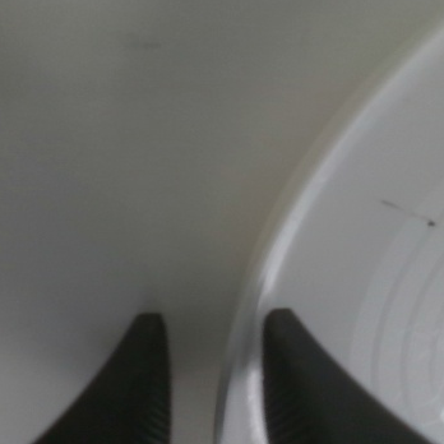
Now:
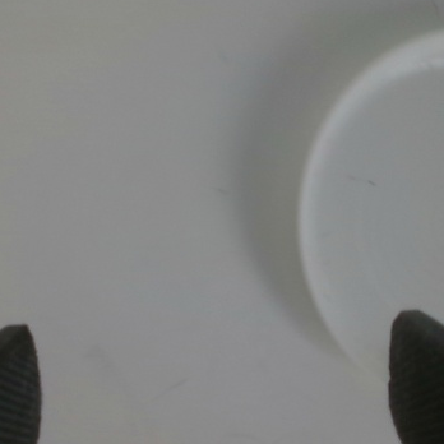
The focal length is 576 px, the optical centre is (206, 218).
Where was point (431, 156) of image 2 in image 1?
out of view
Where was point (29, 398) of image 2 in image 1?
on the gripper
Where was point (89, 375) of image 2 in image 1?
out of view
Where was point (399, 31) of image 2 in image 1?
out of view
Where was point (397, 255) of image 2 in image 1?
out of view
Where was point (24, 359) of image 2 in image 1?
on the gripper
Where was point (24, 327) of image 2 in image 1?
on the gripper
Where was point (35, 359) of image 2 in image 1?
on the gripper
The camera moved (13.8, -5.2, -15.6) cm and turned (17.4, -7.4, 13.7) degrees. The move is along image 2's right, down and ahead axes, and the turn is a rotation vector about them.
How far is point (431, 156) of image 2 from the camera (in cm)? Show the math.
Match in image 1: out of view, so can't triangulate
Depth: about 29.6 cm
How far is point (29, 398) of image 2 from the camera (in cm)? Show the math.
Match in image 1: it moves with the camera, so can't triangulate
Depth: about 11.1 cm
